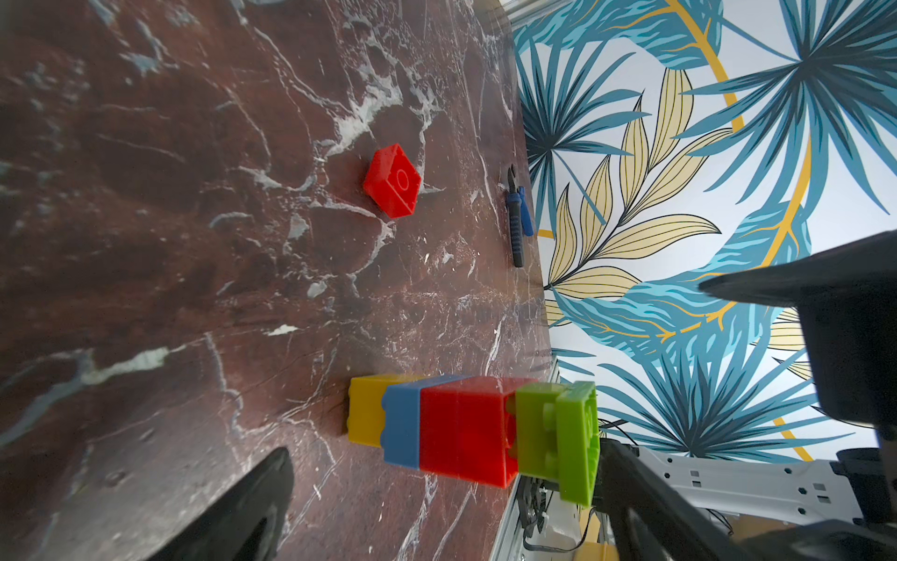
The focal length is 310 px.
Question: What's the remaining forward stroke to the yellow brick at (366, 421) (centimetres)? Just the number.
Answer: 6

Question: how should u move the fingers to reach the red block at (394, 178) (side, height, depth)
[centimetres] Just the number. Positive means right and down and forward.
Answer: (-4, -5, +15)

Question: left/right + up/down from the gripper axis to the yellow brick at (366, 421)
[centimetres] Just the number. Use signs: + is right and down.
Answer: (-4, +5)

